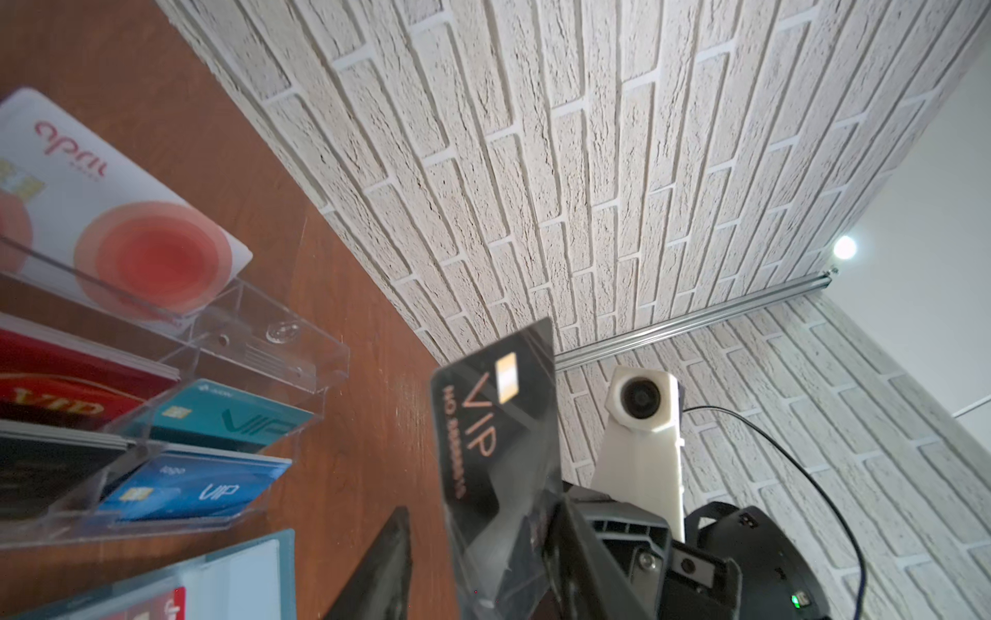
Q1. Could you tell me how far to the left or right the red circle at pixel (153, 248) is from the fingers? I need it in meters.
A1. 0.146 m left.

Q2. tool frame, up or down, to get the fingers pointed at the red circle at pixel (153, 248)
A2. Up.

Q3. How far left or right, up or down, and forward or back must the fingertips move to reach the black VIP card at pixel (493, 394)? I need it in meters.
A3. 0.003 m right, 0.031 m up, 0.012 m forward.

